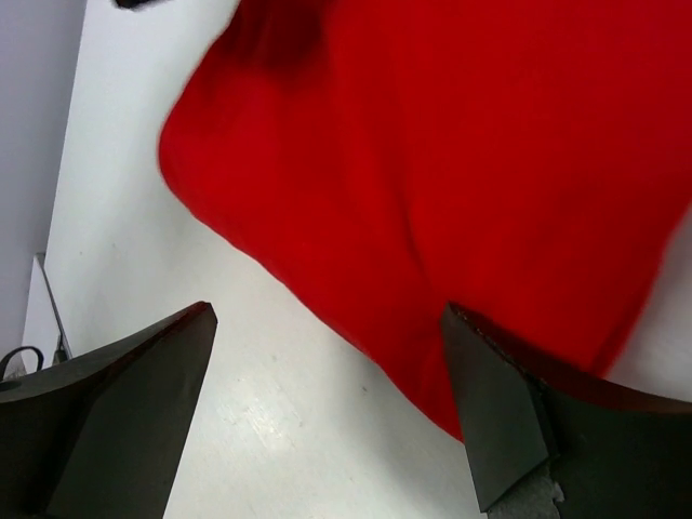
Input: Check whether the spot at pixel (356, 162) lies at a greater depth than the spot at pixel (30, 102). Return JSON.
Output: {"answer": false}
Input: How much distance separates the camera from the spot at pixel (571, 464) in cm? Return JSON.
Output: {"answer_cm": 6.6}
Input: Please verify whether the lens is less than 5.5 centimetres from the spot at pixel (478, 478). Return JSON.
Output: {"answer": false}
Input: Between the spot at pixel (32, 175) and the spot at pixel (30, 102), how far is it in cm? Return JSON.
Output: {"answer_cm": 10.9}
Input: Let me know the depth of the spot at pixel (415, 21). (Unit: cm) Return JSON.
Output: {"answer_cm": 15.3}
Input: Is the spot at pixel (275, 291) nearer the camera than the spot at pixel (32, 175), or is it the reverse? Return JSON.
Output: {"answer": "spot at pixel (275, 291)"}
Input: Estimate the true distance between the spot at pixel (571, 464) and the spot at pixel (415, 21). (Unit: cm) Return JSON.
Output: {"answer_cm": 14.9}
